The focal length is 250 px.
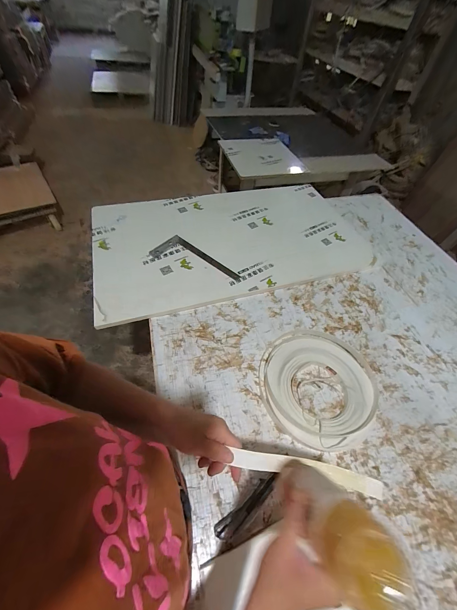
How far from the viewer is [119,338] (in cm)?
168.3

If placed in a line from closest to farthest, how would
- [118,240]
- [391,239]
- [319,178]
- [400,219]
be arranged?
1. [118,240]
2. [391,239]
3. [400,219]
4. [319,178]

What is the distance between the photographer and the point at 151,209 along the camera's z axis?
3.385 ft

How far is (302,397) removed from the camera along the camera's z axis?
60.5 centimetres

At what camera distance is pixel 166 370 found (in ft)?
2.057

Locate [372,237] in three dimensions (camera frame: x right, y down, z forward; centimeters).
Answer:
(59.8, -28.4, 101.7)

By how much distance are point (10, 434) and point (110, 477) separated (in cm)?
9.3

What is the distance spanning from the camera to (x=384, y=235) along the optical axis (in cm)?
103.0

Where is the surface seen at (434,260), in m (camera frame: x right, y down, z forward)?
(0.812, -0.178, 0.966)

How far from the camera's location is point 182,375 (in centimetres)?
62.0

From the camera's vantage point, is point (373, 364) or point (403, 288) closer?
point (373, 364)

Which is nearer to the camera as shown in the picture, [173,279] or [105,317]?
[105,317]

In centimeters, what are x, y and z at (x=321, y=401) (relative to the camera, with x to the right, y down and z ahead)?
(22.5, 23.4, 60.3)

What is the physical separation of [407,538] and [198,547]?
388mm

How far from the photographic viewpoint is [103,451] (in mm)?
237

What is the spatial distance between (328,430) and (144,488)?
41.4 centimetres

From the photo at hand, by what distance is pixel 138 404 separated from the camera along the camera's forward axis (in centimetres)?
35.9

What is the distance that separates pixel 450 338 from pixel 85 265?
226.2cm

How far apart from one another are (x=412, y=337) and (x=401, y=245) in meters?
0.464

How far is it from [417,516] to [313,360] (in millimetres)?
343

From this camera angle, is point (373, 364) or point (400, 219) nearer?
point (373, 364)

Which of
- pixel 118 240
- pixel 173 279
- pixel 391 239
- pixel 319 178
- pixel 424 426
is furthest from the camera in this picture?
pixel 319 178

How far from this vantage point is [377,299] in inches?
31.90
